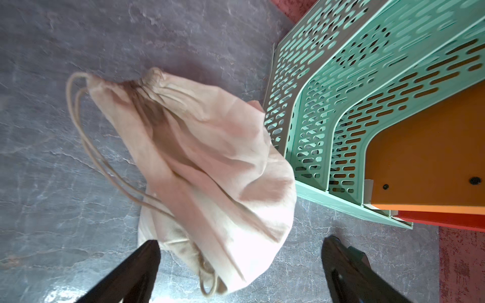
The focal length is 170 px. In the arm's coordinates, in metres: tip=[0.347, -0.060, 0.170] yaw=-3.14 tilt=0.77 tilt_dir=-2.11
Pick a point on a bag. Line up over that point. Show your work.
Bag: pixel (218, 203)
Spot straight below the gripper: (225, 235)
Gap right in the image ~ -0.005 m
Gap up in the image ~ 0.020 m
Image right, in the arm's axes = (cos(yaw), sin(yaw)) = (cos(-3.14), sin(-3.14)) = (-1.000, -0.002)
Image up, in the arm's axes = (-sin(yaw), cos(yaw)) = (0.002, -1.000)
Move = gap right * image right + gap up * image up = -0.005 * (-1.000, -0.002) + 0.020 * (0.002, -1.000) = (0.005, -0.020) m
Goal = tip + move = (0.347, -0.060) + (0.005, -0.020) = (0.352, -0.080) m
Length of the move = sqrt(0.005**2 + (-0.020)**2) = 0.021 m
Lined up already (within 0.02 m)? 0.021 >= 0.02, so no
